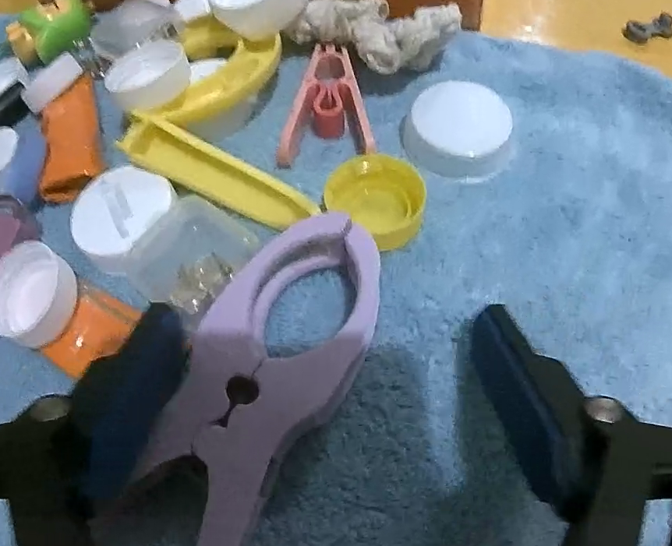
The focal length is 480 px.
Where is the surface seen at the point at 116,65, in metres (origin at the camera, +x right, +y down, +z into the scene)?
(-0.082, -0.074, 0.152)

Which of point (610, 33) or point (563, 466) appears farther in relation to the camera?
point (610, 33)

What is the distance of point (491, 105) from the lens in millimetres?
152

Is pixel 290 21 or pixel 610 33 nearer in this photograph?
pixel 290 21

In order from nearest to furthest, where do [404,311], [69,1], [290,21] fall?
[404,311]
[290,21]
[69,1]

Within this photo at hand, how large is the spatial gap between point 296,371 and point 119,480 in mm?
47

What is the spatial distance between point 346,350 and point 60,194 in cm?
12.2

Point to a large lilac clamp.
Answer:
(281, 359)

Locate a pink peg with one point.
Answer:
(324, 102)

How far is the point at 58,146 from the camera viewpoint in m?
0.158

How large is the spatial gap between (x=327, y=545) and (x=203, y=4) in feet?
0.670

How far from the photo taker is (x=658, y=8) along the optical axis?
20.7cm

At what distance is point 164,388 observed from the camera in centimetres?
10.3

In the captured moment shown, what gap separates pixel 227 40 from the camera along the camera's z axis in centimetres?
17.8

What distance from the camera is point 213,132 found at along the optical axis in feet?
0.536

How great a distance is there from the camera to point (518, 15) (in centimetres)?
20.5

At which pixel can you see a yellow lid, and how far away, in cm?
(375,199), 14.3 cm

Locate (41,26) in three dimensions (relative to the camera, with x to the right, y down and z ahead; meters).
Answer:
(-0.150, -0.117, 0.185)

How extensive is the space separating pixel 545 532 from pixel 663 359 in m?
0.059

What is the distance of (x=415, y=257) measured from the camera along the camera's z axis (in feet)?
0.459
